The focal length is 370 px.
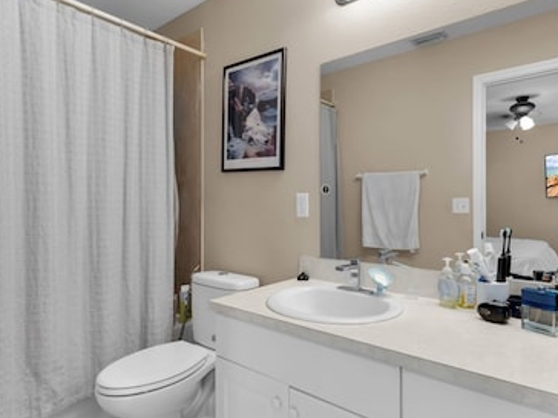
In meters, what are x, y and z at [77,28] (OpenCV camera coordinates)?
(-0.93, -0.83, 1.70)

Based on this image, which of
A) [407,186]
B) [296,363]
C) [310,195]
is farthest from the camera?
[310,195]

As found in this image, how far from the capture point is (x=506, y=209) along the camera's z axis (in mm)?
1199

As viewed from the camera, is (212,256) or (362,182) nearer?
(362,182)

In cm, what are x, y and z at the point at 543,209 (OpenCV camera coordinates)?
(84, 0, 114)

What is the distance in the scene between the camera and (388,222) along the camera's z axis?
1450 mm

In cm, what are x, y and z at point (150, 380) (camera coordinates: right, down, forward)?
(-49, 66, 143)

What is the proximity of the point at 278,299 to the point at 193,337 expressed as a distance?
960mm

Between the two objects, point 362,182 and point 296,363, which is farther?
point 362,182

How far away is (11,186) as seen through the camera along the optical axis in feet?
4.90

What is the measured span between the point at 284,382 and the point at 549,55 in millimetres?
1290

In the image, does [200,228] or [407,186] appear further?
[200,228]

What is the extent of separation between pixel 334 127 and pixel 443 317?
88cm

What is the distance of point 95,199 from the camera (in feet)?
5.79

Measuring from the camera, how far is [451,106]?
130 centimetres

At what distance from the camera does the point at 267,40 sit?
6.07 feet

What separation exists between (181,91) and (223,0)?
1.92 ft

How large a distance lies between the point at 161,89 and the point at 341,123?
1059 mm

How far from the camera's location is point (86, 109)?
1.72m

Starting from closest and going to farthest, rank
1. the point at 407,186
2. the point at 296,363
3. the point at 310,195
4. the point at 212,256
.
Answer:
the point at 296,363 < the point at 407,186 < the point at 310,195 < the point at 212,256

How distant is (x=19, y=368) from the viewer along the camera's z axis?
1.52 metres

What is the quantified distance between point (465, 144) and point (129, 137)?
155cm

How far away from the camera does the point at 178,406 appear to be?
1529 mm
